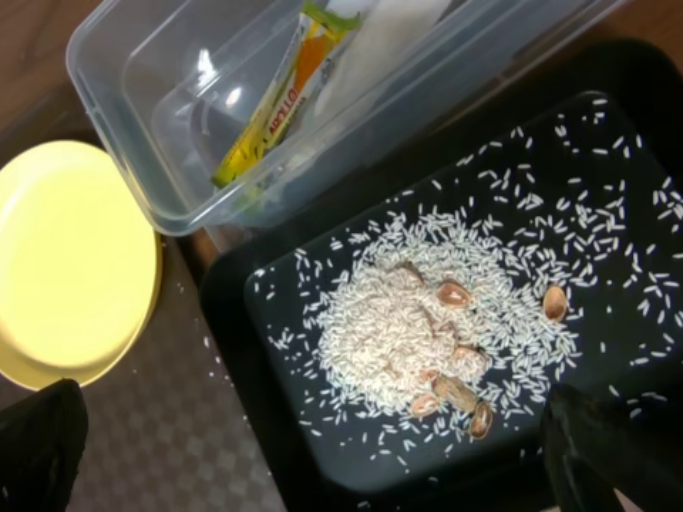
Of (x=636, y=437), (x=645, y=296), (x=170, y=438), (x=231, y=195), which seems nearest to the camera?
(x=636, y=437)

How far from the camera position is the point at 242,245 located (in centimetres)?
29.2

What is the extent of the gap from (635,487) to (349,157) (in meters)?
0.206

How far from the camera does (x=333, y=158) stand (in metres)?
0.246

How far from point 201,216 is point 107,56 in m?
0.112

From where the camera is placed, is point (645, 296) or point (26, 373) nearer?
point (645, 296)

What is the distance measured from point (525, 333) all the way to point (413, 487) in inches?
4.34

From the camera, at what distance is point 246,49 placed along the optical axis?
0.995 ft

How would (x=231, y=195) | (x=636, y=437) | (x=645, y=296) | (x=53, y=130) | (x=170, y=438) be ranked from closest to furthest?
(x=636, y=437) → (x=231, y=195) → (x=645, y=296) → (x=170, y=438) → (x=53, y=130)

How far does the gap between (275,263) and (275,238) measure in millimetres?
18

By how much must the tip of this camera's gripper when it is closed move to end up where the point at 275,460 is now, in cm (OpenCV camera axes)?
(-3.3, 9.0, 18.4)

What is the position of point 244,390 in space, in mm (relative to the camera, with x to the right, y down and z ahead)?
(-61, 84, 285)

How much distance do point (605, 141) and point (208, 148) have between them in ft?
0.792

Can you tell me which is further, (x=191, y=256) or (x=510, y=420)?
(x=191, y=256)

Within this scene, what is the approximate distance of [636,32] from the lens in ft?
0.848

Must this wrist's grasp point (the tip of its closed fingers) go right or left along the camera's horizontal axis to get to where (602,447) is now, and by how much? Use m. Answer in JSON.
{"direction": "right", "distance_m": 0.050}

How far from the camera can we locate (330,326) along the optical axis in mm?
290

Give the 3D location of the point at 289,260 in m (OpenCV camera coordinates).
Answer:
(-0.034, 0.003, 0.300)

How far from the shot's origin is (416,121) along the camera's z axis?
0.862 ft

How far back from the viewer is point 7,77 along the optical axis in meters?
0.370

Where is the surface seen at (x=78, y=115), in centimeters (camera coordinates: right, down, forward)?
(-20.5, -11.0, 34.5)

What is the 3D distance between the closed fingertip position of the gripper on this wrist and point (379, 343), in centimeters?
18.9

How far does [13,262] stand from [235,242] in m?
0.199

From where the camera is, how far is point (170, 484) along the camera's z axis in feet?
1.014

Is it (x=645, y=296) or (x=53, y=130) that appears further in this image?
(x=53, y=130)

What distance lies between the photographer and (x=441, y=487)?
0.268 metres

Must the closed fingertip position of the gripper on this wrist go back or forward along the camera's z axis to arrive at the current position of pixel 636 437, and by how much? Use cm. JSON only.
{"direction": "back", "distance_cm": 2.1}
